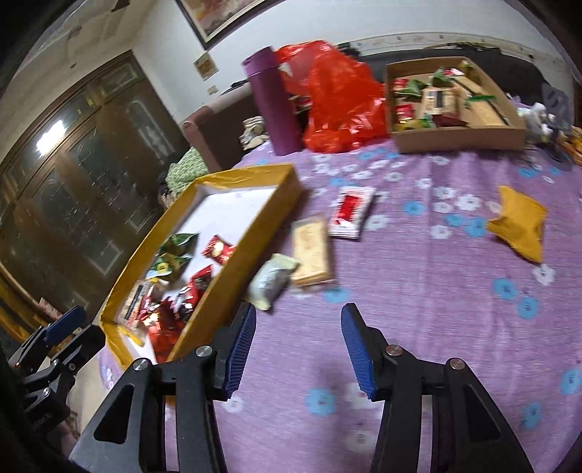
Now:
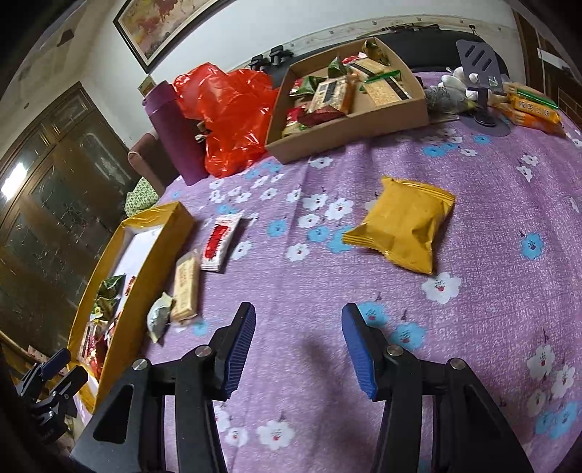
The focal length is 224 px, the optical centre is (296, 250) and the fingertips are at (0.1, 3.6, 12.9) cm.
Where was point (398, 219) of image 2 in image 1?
[524, 218]
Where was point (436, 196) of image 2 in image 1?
[537, 209]
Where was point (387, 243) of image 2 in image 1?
[516, 235]
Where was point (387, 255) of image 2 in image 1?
[513, 244]
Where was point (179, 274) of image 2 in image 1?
[300, 237]
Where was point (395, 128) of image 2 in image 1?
[499, 147]
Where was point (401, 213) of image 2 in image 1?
[525, 215]
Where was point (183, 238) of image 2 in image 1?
[290, 204]
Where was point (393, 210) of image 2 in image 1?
[520, 211]
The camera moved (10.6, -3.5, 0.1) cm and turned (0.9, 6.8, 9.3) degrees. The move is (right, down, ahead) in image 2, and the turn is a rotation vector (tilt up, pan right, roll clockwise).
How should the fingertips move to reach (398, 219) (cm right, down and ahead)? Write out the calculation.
Same point in image 1: (524, 218)
Lens distortion: too large to triangulate
Estimated depth ≈ 13.4 cm
Right of the camera ≈ 6.6 cm
Down from the camera ≈ -2.0 cm
Offset = (right, down, depth) - fingertips = (6.6, -2.0, 13.4) - (0.1, 3.6, 12.9) = (6.5, -5.6, 0.5) cm
Between the fingers? no
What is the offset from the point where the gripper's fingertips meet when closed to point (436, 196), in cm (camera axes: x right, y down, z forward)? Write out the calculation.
Same point in image 1: (537, 209)
Lens distortion: too large to triangulate
Estimated depth ≈ 14.6 cm
Right of the camera ≈ 10.9 cm
Down from the camera ≈ -4.2 cm
Offset = (right, down, depth) - fingertips = (10.9, -4.2, 14.6) - (0.1, 3.6, 12.9) = (10.8, -7.8, 1.7) cm
Between the fingers? no
